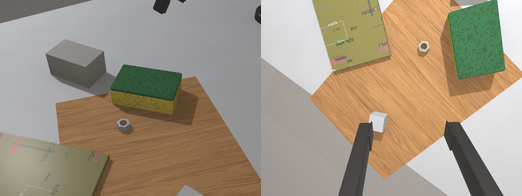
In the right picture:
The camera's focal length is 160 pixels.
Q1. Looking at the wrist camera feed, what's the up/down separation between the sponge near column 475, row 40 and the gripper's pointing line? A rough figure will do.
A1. up 0.03 metres

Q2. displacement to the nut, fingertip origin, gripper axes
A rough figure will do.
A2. right 0.05 metres, up 0.01 metres, forward 0.24 metres

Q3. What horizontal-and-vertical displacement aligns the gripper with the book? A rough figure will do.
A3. left 0.10 metres, up 0.03 metres

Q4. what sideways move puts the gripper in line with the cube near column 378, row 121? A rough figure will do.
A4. left 0.04 metres

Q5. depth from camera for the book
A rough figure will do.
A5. 0.34 metres

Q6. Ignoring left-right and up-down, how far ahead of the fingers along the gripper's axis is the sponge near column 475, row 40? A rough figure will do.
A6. 0.19 metres

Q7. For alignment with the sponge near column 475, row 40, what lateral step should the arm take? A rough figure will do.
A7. right 0.13 metres

